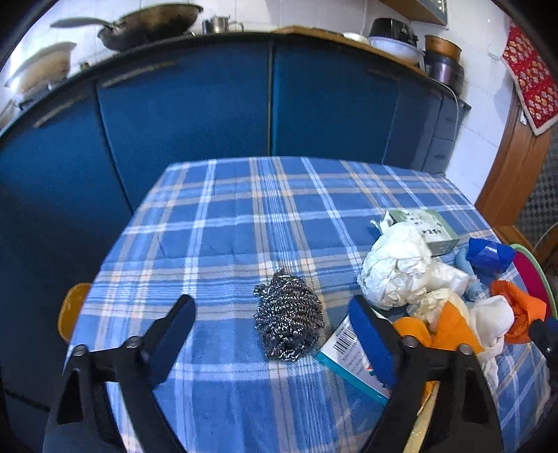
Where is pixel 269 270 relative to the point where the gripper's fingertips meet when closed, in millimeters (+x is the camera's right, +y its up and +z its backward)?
(-4, 6, -54)

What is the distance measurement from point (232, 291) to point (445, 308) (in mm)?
160

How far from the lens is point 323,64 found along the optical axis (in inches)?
15.39

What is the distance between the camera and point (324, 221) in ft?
0.76

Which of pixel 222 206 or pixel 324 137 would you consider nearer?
pixel 222 206

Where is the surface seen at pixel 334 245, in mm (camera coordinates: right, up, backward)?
(60, -7, -206)

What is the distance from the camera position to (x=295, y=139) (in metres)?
0.52

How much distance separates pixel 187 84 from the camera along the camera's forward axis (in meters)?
0.33

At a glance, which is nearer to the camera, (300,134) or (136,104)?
(136,104)

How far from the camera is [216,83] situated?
0.35 m

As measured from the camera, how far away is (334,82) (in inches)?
17.14

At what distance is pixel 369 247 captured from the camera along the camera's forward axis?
204mm

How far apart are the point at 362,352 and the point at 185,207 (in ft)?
0.79

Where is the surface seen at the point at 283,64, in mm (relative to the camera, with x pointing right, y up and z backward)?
(20, 387, -365)

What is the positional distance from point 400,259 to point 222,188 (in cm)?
23.1

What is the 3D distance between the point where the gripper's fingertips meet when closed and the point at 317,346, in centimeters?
5.3

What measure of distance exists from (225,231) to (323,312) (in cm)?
12.5

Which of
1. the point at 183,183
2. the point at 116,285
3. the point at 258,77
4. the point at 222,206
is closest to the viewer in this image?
the point at 116,285

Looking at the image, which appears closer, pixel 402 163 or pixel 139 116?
pixel 139 116

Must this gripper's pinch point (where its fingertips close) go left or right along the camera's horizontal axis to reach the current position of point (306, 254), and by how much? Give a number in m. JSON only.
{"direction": "right", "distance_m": 0.030}

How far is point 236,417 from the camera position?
0.330 ft

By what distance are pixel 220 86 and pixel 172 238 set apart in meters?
0.35

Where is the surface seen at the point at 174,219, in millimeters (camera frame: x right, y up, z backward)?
(-116, 22, -232)

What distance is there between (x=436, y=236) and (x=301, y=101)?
44.2cm

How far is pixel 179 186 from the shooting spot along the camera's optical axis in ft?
0.93

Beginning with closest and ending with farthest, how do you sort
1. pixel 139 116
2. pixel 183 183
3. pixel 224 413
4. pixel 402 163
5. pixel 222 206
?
pixel 224 413, pixel 222 206, pixel 183 183, pixel 139 116, pixel 402 163

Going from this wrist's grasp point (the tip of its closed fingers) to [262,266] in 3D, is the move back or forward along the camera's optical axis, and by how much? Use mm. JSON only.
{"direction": "forward", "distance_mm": 57}
